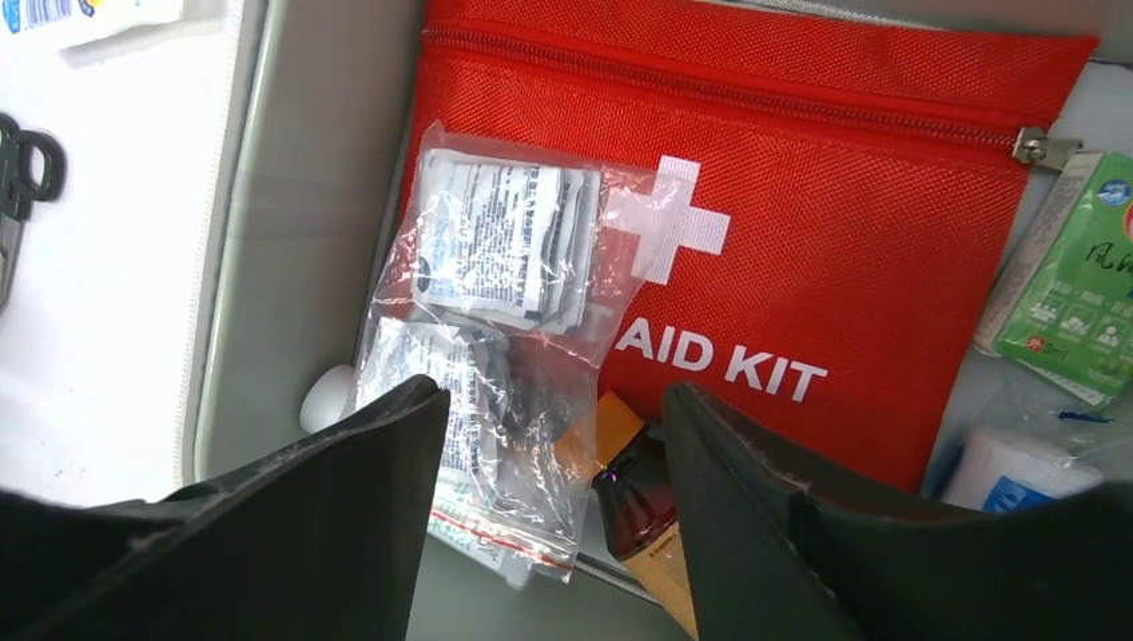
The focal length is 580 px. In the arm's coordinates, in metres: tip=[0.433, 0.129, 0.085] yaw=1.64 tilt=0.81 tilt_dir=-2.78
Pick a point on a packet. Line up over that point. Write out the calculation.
Packet: at (509, 286)
Going straight down, the gripper lands at: (584, 365)
Error right in the image ~ -0.022 m
Error up in the image ~ 0.026 m
Image right, in the arm's axes = (cos(yaw), sin(yaw)) = (cos(1.64), sin(1.64)) = (-0.069, 0.998)
Image up, in the arm's axes = (-sin(yaw), cos(yaw)) = (-0.998, -0.069)
Move = error right * image right + error up * image up = -0.022 * (-0.069, 0.998) + 0.026 * (-0.998, -0.069) = (-0.024, -0.024) m
Goal = tip + move = (0.433, 0.129) + (-0.024, -0.024) = (0.409, 0.105) m
Distance to move = sqrt((-0.024)**2 + (-0.024)**2) = 0.034 m
Already lined up (within 0.02 m)? 0.034 >= 0.02, so no
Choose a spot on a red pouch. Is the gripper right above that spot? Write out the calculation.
Red pouch: at (843, 123)
Going straight down, the gripper lands at: (584, 365)
Error right in the image ~ 0.070 m
Error up in the image ~ 0.070 m
Image right, in the arm's axes = (cos(yaw), sin(yaw)) = (cos(1.64), sin(1.64)) = (-0.069, 0.998)
Image up, in the arm's axes = (-sin(yaw), cos(yaw)) = (-0.998, -0.069)
Move = error right * image right + error up * image up = 0.070 * (-0.069, 0.998) + 0.070 * (-0.998, -0.069) = (-0.075, 0.065) m
Goal = tip + move = (0.433, 0.129) + (-0.075, 0.065) = (0.358, 0.194) m
Distance to move = sqrt((-0.075)**2 + 0.065**2) = 0.099 m
Lined up (within 0.02 m)? 0.099 >= 0.02, so no
